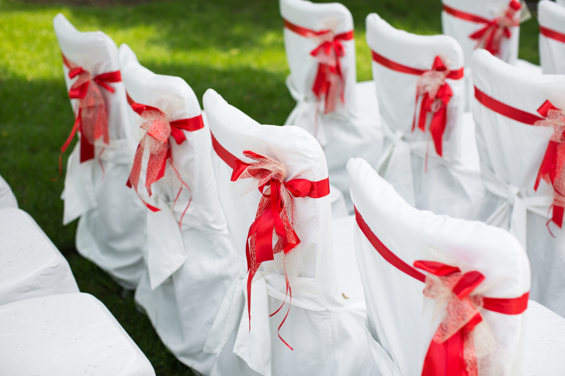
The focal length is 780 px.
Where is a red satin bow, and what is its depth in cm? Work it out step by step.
Location: (88, 109)
Edge pixels: (82, 162), (89, 73)
Span in pixels = sqrt((89 - 82)^2 + (162 - 73)^2) = 89 px
Real span ≈ 27.5 cm
Depth = focal length * real span / span in pixels = 780 * 27.5 / 89 = 241.0 cm
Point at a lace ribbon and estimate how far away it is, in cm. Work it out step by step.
Location: (159, 147)
Edge pixels: (154, 210), (161, 111)
Span in pixels = sqrt((161 - 154)^2 + (210 - 111)^2) = 99 px
Real span ≈ 26.0 cm
Depth = focal length * real span / span in pixels = 780 * 26.0 / 99 = 204.8 cm
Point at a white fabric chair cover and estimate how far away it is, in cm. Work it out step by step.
Location: (98, 182)
Edge pixels: (60, 13), (123, 286)
Span in pixels = sqrt((123 - 60)^2 + (286 - 13)^2) = 280 px
Real span ≈ 92.1 cm
Depth = focal length * real span / span in pixels = 780 * 92.1 / 280 = 256.6 cm
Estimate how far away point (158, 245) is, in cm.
224.5
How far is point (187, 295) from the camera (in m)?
2.234
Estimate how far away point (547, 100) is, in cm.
191.7
